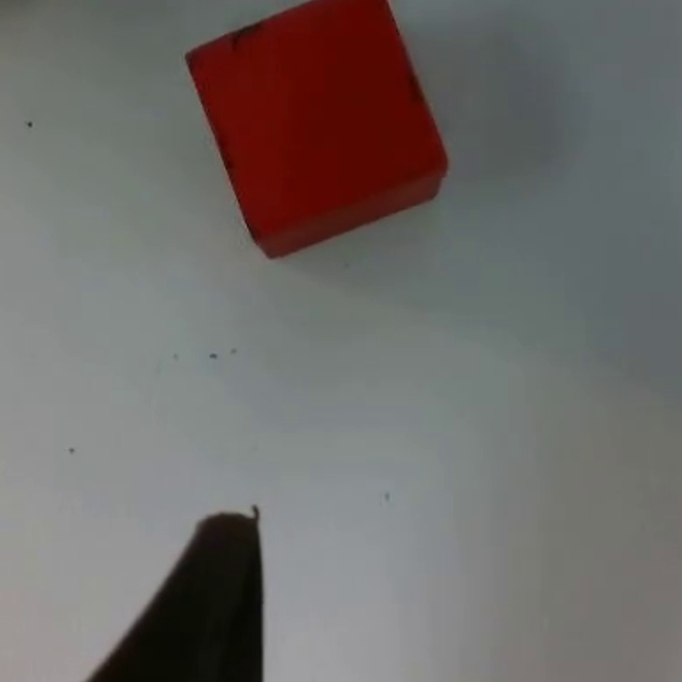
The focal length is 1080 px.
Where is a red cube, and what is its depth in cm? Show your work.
Position in the image: (317, 116)
Endpoints: (220, 158), (419, 81)
Span in the image = sqrt((419 - 220)^2 + (158 - 81)^2) = 213 px
Physical span ≈ 4.9 cm
Depth = focal length * physical span / span in the image = 1080 * 4.9 / 213 = 24.8 cm
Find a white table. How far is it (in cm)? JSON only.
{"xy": [594, 423], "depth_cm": 28.8}
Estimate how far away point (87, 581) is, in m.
0.291
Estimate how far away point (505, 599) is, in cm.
28.5
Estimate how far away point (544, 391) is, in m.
0.289
